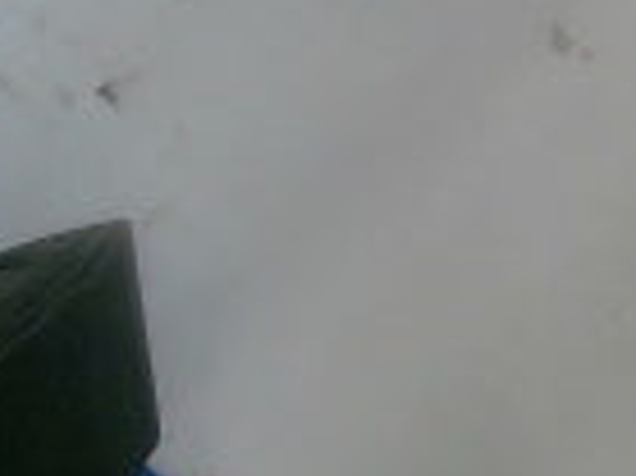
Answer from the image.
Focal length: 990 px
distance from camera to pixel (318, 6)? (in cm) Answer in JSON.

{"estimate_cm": 31.7}

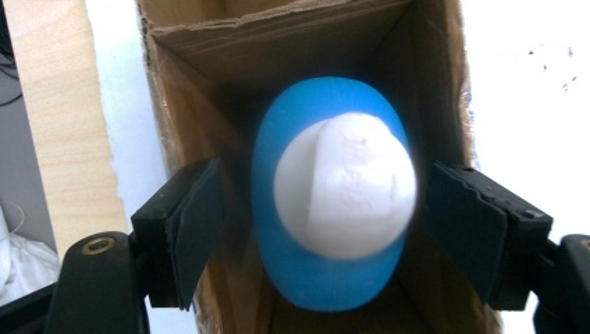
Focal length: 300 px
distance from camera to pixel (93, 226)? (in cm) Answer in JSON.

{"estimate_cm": 28.5}

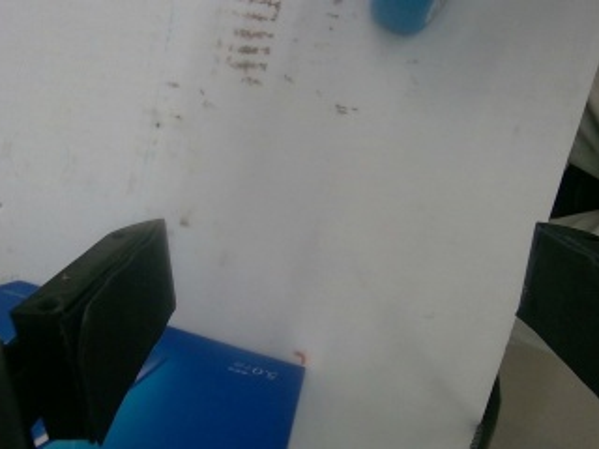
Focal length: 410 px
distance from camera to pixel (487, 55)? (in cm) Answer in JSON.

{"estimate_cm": 27.6}

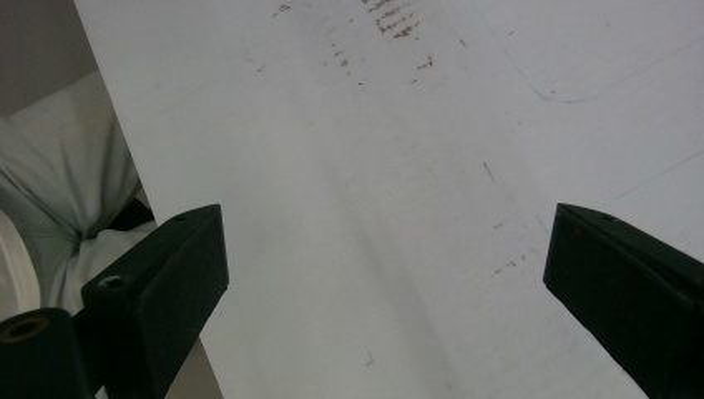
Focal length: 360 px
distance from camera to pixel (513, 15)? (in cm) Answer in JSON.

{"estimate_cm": 28.8}

